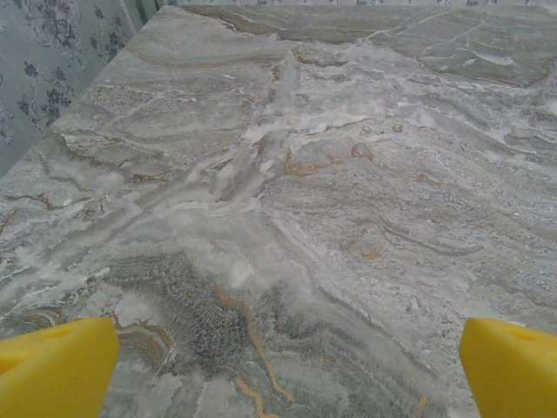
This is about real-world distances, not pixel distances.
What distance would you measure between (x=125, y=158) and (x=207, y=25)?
0.193 m

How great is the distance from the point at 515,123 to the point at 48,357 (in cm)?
26.9

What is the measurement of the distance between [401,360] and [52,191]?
0.720 feet

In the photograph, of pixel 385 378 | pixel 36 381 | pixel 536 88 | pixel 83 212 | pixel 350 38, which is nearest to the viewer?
pixel 36 381

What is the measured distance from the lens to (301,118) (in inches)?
9.44

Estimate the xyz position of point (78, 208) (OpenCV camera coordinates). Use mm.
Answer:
(-119, 0, 203)

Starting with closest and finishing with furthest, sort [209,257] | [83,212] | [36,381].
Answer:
[36,381] < [209,257] < [83,212]

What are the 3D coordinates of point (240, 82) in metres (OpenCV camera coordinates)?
(-0.029, -0.102, 0.275)

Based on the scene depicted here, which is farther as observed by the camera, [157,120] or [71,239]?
[157,120]

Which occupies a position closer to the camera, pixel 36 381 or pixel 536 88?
pixel 36 381

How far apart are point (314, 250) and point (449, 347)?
72 millimetres

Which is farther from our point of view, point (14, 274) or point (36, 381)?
point (14, 274)

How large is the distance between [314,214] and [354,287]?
4.7 centimetres

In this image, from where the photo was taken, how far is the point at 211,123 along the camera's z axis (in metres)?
0.244

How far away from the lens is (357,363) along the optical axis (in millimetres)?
140

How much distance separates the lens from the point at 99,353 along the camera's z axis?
0.272 ft

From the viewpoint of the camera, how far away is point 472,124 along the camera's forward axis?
8.81 inches

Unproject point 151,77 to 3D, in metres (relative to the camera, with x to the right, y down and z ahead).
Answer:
(-0.107, -0.113, 0.289)

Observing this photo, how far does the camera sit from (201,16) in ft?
1.179

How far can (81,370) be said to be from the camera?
76mm

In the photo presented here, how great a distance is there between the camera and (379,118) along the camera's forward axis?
234mm

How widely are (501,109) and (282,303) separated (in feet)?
0.664

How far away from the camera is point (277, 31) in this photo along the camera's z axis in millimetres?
324
